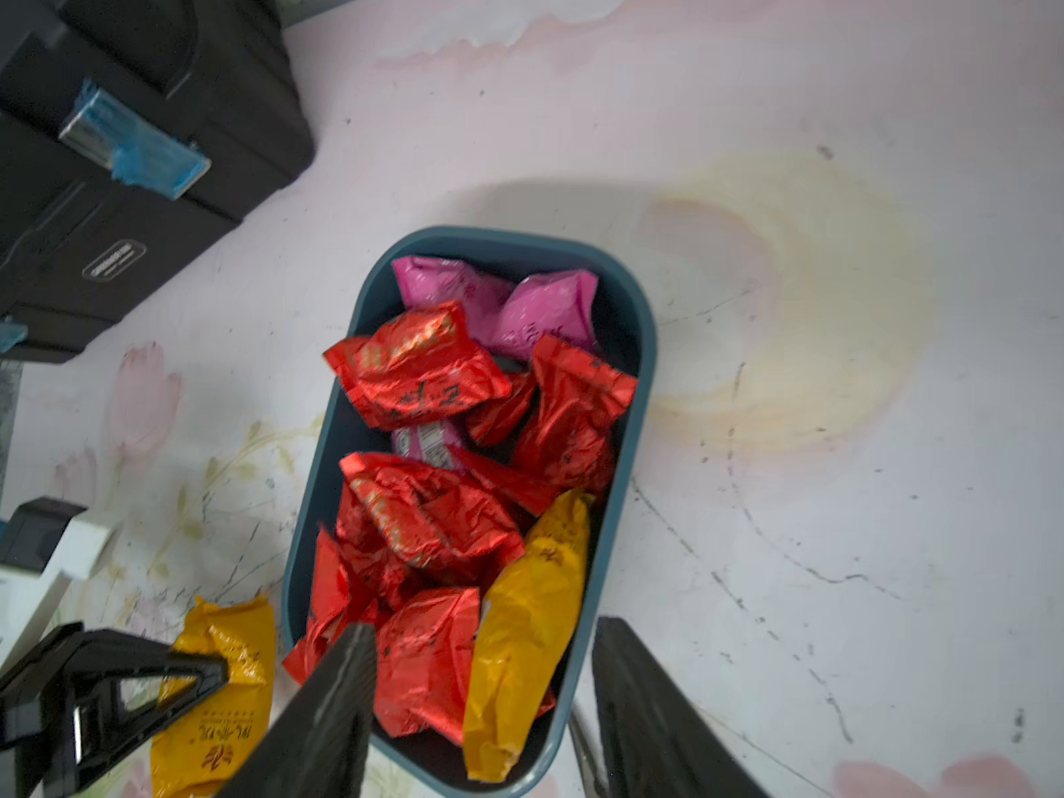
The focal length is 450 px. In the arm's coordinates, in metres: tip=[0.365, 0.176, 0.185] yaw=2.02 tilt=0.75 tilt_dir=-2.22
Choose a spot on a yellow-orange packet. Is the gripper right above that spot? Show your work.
Yellow-orange packet: at (532, 600)
Going straight down, the gripper lands at: (577, 568)
Error right in the picture ≈ -0.015 m
Error up in the picture ≈ -0.010 m
Picture right, in the arm's axes = (cos(yaw), sin(yaw)) = (cos(2.02), sin(2.02)) = (-0.434, 0.901)
Picture up, in the arm's axes = (-sin(yaw), cos(yaw)) = (-0.901, -0.434)
Move = error right × picture right + error up × picture up = -0.015 × (-0.434, 0.901) + (-0.010) × (-0.901, -0.434) = (0.016, -0.009) m
New position = tip + move = (0.365, 0.176) + (0.016, -0.009) = (0.381, 0.167) m
Length of the move = √(0.016² + (-0.009)²) = 0.018 m
Lined up (within 0.02 m)? 0.018 < 0.02, so yes
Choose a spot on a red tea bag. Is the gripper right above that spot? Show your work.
Red tea bag: at (417, 372)
Going straight down, the gripper lands at: (577, 568)
Error right in the picture ≈ -0.080 m
Error up in the picture ≈ 0.085 m
Picture right, in the arm's axes = (cos(yaw), sin(yaw)) = (cos(2.02), sin(2.02)) = (-0.434, 0.901)
Picture up, in the arm's axes = (-sin(yaw), cos(yaw)) = (-0.901, -0.434)
Move = error right × picture right + error up × picture up = -0.080 × (-0.434, 0.901) + 0.085 × (-0.901, -0.434) = (-0.042, -0.109) m
New position = tip + move = (0.365, 0.176) + (-0.042, -0.109) = (0.323, 0.067) m
Length of the move = √((-0.042)² + (-0.109)²) = 0.117 m
Lined up (within 0.02 m)? 0.117 ≥ 0.02, so no
